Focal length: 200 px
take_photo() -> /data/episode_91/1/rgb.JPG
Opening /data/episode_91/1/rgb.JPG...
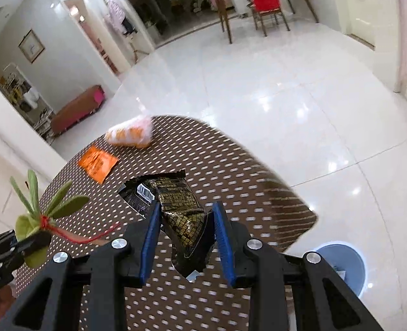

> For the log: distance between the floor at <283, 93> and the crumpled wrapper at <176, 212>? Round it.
About 1.5 m, straight-line.
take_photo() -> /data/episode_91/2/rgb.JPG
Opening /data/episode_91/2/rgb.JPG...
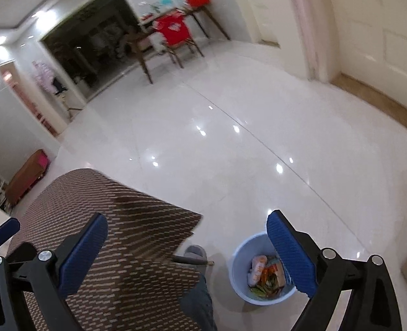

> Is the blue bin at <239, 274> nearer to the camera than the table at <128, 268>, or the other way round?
The table is closest.
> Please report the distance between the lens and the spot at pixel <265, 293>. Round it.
The camera is 0.6 m from the spot at pixel <265, 293>.
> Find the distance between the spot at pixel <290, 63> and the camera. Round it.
I'd estimate 1.5 m.
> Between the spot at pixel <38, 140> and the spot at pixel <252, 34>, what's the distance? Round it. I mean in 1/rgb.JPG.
3.0 m or so.
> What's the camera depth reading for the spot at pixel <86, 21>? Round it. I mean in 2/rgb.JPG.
It's 3.3 m away.
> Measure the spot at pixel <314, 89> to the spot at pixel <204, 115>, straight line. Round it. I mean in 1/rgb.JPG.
Around 0.9 m, point to point.
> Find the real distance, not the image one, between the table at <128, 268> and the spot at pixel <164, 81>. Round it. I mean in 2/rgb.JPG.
About 2.7 m.
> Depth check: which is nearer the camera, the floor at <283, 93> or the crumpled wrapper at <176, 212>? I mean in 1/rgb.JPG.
The crumpled wrapper, it seems.
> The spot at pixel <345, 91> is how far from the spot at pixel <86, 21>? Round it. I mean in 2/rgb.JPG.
About 5.3 m, straight-line.
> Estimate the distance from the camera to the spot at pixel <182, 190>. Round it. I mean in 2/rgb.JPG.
About 1.2 m.
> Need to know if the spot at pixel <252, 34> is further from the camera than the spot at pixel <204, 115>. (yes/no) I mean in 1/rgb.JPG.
yes
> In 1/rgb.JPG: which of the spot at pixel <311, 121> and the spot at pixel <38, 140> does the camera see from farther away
Looks like the spot at pixel <38, 140>.
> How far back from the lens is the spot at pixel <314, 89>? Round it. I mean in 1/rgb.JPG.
About 1.3 m from the camera.
